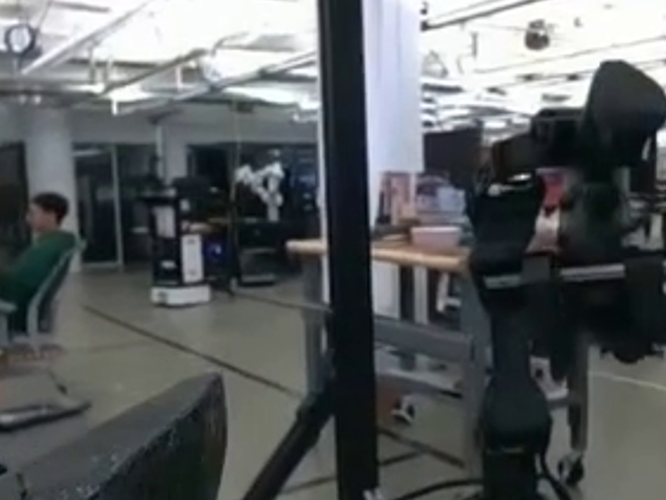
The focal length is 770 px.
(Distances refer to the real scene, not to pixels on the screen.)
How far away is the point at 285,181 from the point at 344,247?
16.332 ft

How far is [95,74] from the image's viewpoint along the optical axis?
550.6 centimetres

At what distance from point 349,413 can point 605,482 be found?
2694mm

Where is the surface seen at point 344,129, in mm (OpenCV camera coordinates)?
(13, -118, 762)

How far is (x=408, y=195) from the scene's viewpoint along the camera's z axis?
3.56 meters

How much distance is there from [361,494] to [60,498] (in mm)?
755

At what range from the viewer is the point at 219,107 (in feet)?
18.54

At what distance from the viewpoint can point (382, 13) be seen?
4.59 metres

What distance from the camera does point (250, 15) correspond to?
554.9 centimetres

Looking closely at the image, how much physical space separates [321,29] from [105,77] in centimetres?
510.3

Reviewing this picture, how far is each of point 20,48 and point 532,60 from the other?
138.88 inches

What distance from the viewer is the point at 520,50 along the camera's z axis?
17.791ft

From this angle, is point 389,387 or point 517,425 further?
point 389,387

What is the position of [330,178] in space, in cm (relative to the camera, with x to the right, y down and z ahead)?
(-0.1, -7.0, 76.9)

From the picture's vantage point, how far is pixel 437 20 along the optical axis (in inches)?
214.51

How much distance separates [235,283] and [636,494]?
135.43 inches

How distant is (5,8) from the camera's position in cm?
539.0

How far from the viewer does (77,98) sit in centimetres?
548.4

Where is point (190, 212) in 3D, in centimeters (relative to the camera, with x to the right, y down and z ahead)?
(-100.4, -26.7, 562.7)
